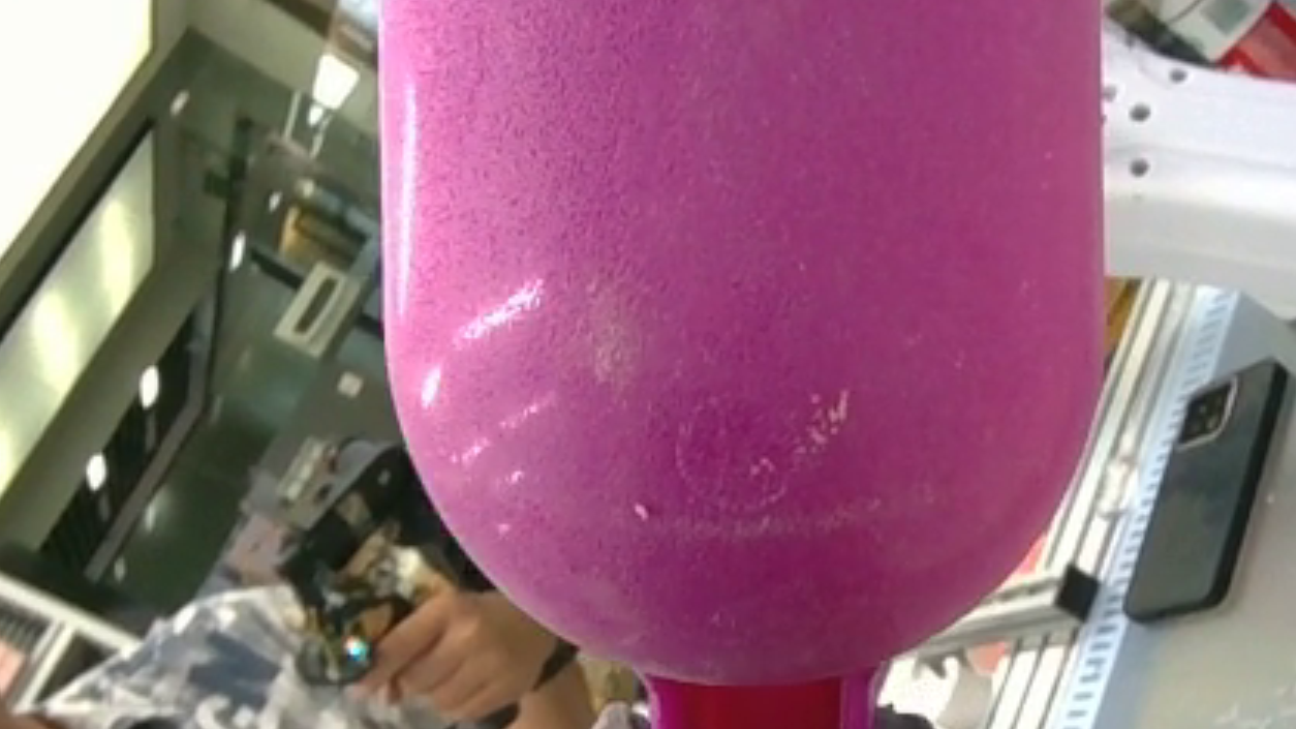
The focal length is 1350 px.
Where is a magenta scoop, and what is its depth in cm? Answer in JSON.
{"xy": [745, 187], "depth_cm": 8.7}
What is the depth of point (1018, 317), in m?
0.10
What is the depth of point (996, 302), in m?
0.10
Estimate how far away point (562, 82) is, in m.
0.09
